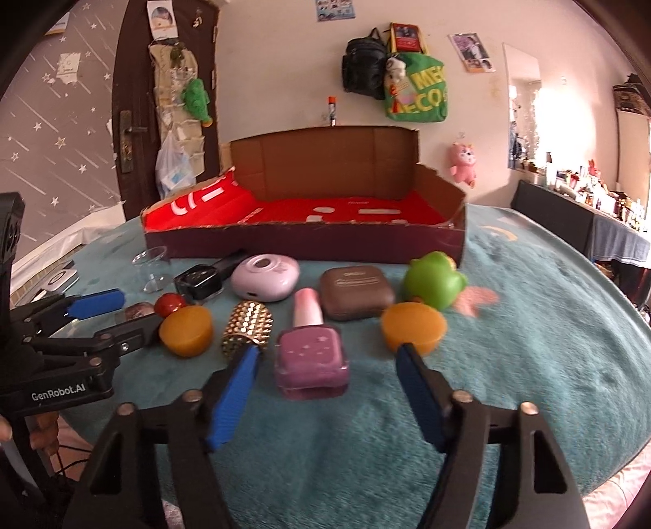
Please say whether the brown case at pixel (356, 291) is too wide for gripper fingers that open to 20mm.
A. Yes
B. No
A

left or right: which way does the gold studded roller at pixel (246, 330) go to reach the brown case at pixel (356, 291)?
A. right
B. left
A

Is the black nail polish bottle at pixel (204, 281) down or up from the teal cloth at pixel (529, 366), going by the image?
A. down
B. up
B

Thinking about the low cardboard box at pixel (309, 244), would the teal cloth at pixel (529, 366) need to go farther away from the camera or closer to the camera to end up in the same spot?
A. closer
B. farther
B

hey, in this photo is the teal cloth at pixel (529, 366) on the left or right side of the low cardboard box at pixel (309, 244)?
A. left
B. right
B

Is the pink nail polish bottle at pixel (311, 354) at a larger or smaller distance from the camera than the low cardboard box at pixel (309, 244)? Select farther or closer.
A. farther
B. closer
B

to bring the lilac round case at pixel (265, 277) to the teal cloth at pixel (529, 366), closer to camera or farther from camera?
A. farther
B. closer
B

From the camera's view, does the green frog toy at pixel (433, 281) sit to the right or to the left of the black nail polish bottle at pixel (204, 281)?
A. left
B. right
B

